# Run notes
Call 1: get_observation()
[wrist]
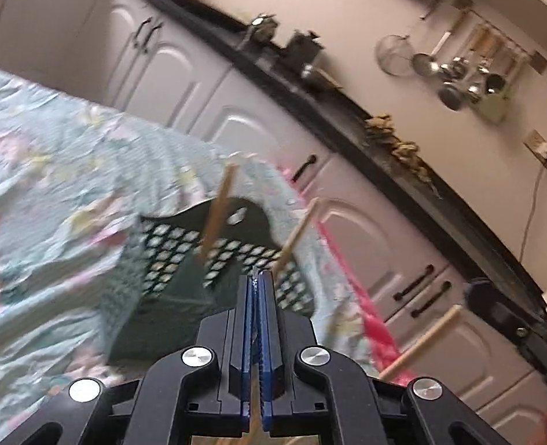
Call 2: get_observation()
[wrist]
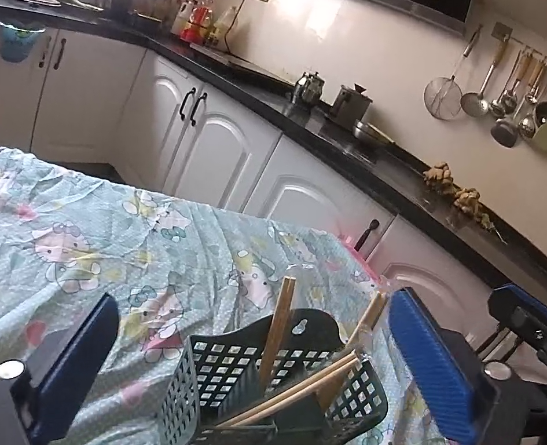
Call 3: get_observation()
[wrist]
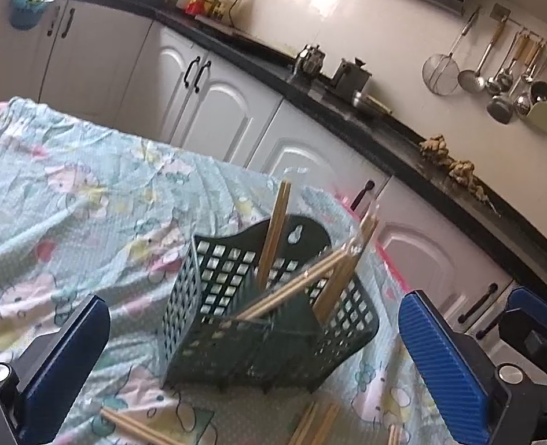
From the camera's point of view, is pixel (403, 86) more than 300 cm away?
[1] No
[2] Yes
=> 1
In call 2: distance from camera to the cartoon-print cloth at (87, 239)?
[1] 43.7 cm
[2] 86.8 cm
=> 1
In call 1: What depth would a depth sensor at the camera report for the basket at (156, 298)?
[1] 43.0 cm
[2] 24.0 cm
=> 2
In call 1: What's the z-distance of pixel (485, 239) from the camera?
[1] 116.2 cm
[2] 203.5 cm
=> 1
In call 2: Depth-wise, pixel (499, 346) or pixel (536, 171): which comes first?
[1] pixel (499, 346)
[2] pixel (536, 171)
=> 1
